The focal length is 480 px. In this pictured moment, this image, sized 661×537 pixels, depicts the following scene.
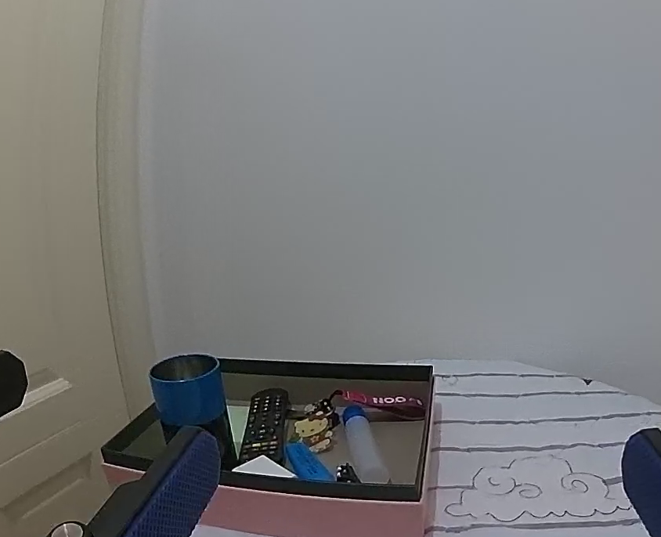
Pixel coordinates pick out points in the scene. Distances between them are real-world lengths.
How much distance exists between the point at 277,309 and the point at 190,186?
0.958 ft

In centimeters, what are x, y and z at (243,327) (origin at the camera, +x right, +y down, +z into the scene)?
(-16.5, 10.9, 88.9)

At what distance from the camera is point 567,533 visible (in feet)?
0.880

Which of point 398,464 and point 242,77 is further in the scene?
point 242,77

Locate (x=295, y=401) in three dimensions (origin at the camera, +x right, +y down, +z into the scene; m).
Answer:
(-0.045, 0.160, 0.564)

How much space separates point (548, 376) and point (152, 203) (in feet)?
2.619

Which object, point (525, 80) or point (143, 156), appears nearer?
point (525, 80)

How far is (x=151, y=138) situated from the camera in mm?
920

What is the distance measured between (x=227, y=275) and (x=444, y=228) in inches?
16.11

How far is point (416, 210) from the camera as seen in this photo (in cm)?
73.6

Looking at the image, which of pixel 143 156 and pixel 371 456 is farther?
pixel 143 156

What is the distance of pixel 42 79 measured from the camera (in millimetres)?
732

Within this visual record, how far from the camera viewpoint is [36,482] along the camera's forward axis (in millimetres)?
724

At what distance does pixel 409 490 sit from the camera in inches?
11.37

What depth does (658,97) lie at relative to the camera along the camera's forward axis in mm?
564

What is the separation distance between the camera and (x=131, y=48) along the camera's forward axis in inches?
35.18

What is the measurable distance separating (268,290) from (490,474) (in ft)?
1.857
